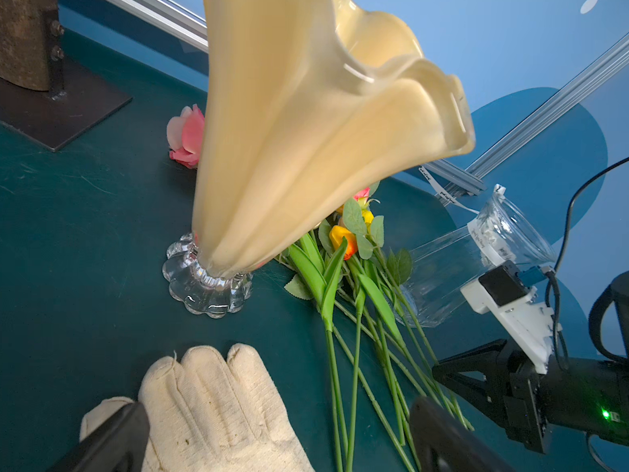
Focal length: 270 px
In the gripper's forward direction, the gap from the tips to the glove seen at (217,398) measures 0.073m.
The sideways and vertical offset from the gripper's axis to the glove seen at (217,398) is 0.048m to the left and 0.102m down.
